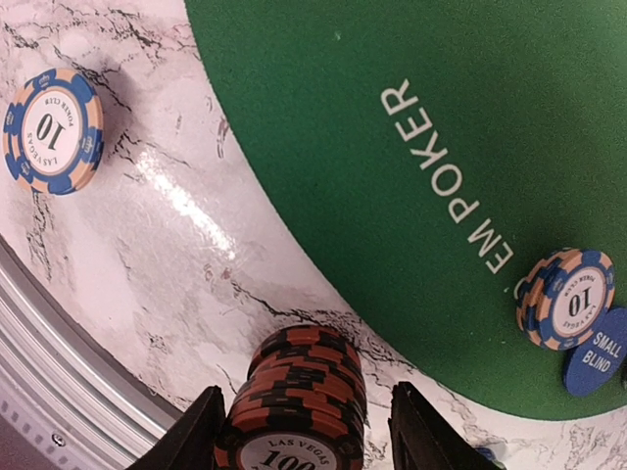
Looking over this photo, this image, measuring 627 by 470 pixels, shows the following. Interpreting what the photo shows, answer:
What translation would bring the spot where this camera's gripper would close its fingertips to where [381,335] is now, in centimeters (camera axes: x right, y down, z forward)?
(2.5, -1.7, 1.7)

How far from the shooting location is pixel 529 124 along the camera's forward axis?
0.092 meters

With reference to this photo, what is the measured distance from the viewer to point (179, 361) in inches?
4.65

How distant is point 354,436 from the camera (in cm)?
7.2

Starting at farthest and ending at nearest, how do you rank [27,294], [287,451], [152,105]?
1. [27,294]
2. [152,105]
3. [287,451]

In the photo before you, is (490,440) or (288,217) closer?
(288,217)

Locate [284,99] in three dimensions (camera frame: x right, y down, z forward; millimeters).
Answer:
(-6, -38, 92)

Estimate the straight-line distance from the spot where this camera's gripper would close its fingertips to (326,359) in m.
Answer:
0.015

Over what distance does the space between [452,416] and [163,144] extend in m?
0.156

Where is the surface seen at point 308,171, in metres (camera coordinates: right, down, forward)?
(0.001, -0.018, 0.097)

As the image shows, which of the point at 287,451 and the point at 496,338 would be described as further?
the point at 496,338

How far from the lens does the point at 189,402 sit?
0.405 feet

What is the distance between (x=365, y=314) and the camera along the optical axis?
0.109 metres

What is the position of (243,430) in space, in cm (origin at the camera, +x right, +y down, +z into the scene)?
(-1.5, 4.8, 7.1)

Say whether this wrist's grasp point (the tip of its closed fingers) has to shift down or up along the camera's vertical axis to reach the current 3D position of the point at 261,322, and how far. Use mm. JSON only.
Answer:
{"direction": "up", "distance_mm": 21}

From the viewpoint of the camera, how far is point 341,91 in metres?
0.091

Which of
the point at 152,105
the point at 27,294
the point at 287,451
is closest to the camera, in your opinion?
the point at 287,451

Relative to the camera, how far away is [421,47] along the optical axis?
87mm

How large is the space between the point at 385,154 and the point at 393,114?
0.040 ft

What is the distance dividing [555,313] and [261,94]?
0.398ft

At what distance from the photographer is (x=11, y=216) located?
0.344ft

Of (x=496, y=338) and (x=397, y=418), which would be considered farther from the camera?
(x=496, y=338)

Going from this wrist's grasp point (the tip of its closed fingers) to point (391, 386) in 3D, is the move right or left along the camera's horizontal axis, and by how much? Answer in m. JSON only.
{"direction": "right", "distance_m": 0.032}

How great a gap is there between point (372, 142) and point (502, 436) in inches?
6.08

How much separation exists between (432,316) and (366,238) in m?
0.037

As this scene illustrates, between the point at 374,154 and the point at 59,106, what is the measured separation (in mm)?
97

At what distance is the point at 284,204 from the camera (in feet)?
0.328
